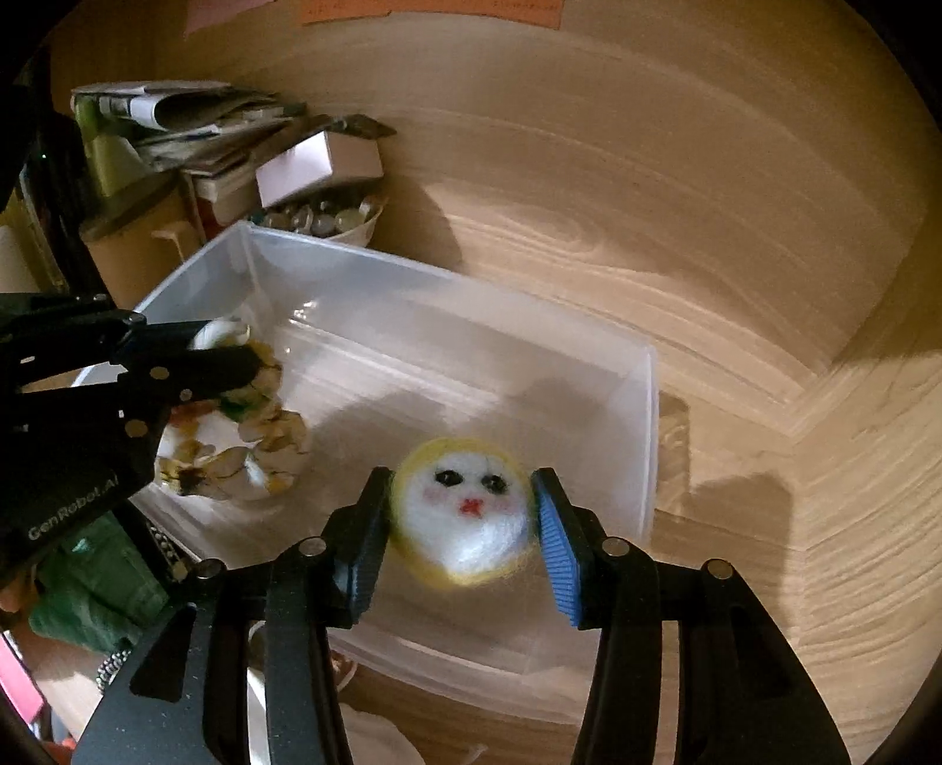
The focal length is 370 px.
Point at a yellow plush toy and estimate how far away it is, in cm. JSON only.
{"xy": [463, 508], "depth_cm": 9.0}
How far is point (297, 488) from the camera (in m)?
0.171
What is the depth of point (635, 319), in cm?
27.3
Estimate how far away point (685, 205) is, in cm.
19.0
